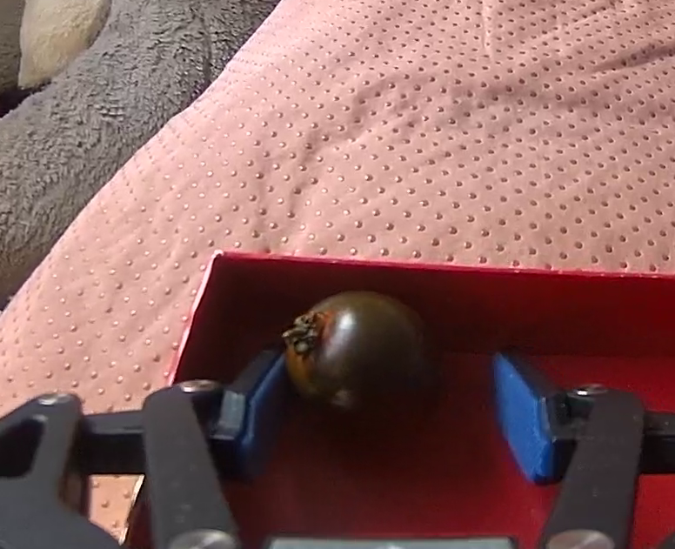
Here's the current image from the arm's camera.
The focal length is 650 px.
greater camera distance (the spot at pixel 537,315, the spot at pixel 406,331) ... The spot at pixel 537,315
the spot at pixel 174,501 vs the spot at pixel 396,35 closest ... The spot at pixel 174,501
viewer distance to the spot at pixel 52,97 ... 61 cm
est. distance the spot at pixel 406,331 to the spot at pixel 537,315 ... 4 cm
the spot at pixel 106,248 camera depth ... 23 cm
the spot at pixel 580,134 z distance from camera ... 23 cm
